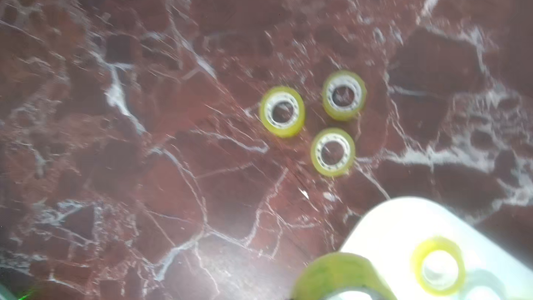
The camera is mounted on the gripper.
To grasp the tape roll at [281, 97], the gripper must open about 4.9 centimeters.
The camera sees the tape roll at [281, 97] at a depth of 27.0 centimeters.
